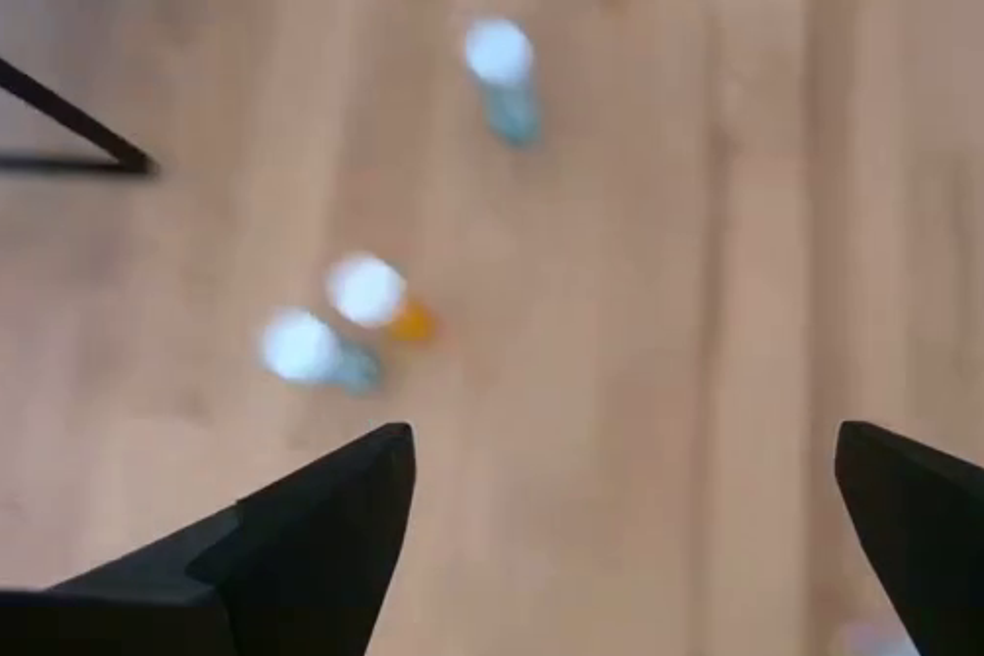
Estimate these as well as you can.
Q: Does the cap near (300, 349) have a width larger than 5 centimeters?
A: Nope.
Q: Report the depth value at the small pale blue bottle near (496, 47). Give it in centimeters. Just the number.
A: 26.0
